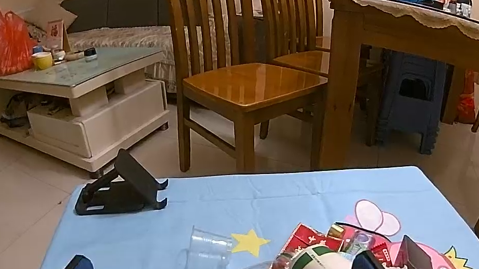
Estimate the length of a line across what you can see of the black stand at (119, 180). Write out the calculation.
Real size ≈ 8.9 cm
Opposite edges: (119, 152), (121, 212)
Size in pixels = sqrt((121 - 119)^2 + (212 - 152)^2) = 60 px
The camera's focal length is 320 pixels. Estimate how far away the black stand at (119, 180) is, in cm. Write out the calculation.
Depth = focal length * real size / size in pixels = 320 * 8.9 / 60 = 47.5 cm
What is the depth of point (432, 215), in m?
0.409
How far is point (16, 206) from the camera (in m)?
1.154
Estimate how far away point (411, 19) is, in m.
0.680
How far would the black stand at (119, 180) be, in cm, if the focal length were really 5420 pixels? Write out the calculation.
Depth = focal length * real size / size in pixels = 5420 * 8.9 / 60 = 804.0 cm
